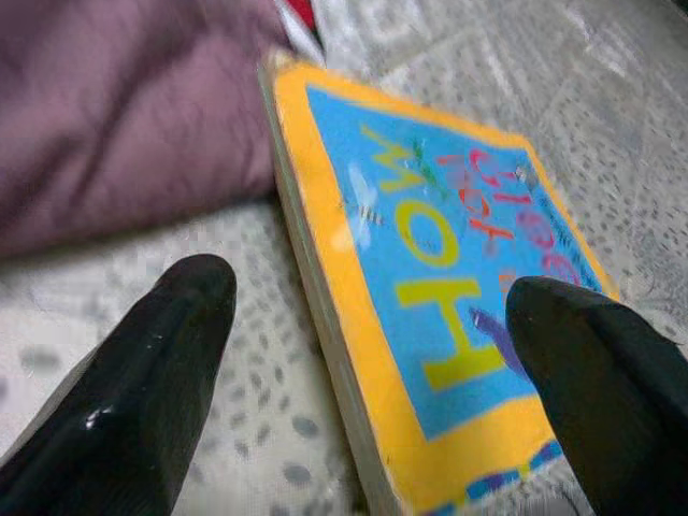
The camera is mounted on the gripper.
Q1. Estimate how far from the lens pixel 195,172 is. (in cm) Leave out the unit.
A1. 14.0

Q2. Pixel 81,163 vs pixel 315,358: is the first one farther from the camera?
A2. no

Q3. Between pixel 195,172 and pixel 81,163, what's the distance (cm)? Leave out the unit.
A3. 3.5

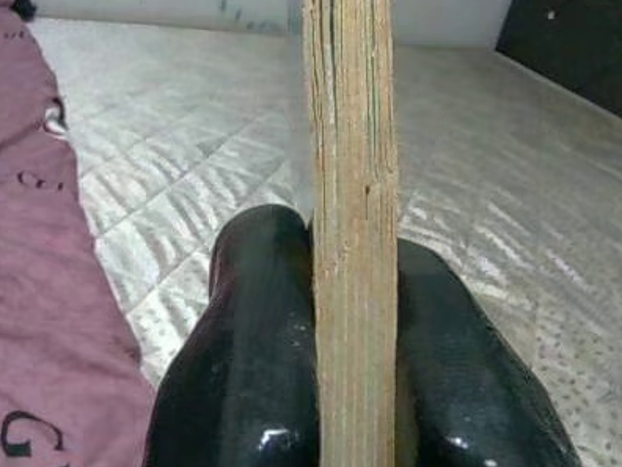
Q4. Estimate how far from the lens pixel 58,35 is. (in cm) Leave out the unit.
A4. 117.7

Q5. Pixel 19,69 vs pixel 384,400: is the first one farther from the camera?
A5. yes

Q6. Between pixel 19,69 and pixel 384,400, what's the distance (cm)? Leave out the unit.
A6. 100.0

